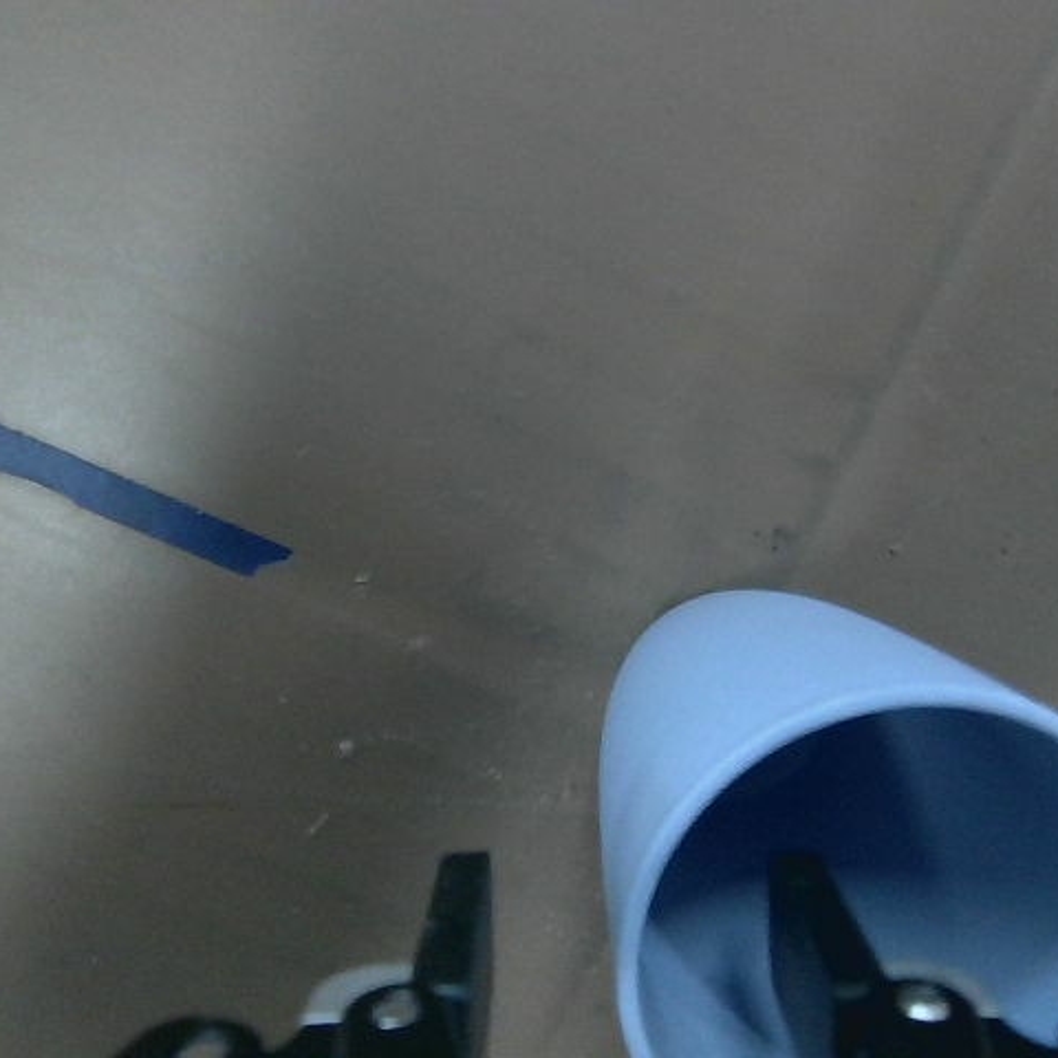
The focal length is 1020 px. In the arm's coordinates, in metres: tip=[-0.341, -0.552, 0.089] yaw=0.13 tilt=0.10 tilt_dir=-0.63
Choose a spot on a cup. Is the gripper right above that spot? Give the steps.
Cup: at (873, 787)
Spot straight below the gripper: (628, 849)
Error right in the image ≈ 0.061 m
Error up in the image ≈ -0.010 m, after correcting for the viewing angle (in raw pixels, the point is above the landing spot)
Image right, in the arm's axes = (cos(yaw), sin(yaw)) = (cos(0.13), sin(0.13)) = (0.992, 0.130)
Image up, in the arm's axes = (-sin(yaw), cos(yaw)) = (-0.130, 0.992)
Move = error right × image right + error up × image up = 0.061 × (0.992, 0.130) + (-0.010) × (-0.130, 0.992) = (0.062, -0.002) m
Target = tip + move = (-0.341, -0.552) + (0.062, -0.002) = (-0.279, -0.554) m
Distance to move = √(0.062² + (-0.002)²) = 0.062 m
Lined up (within 0.02 m)? 0.062 ≥ 0.02, so no
